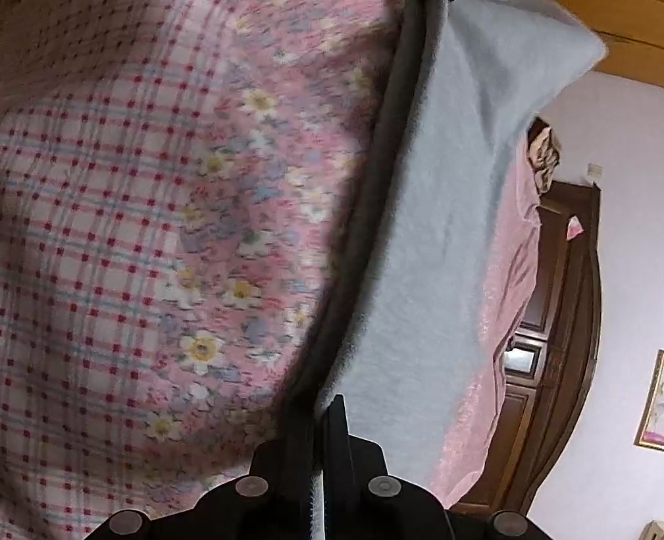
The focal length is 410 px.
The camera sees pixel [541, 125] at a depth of 6 ft.
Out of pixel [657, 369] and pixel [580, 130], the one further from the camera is pixel [580, 130].
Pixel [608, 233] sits 7 ft from the camera.
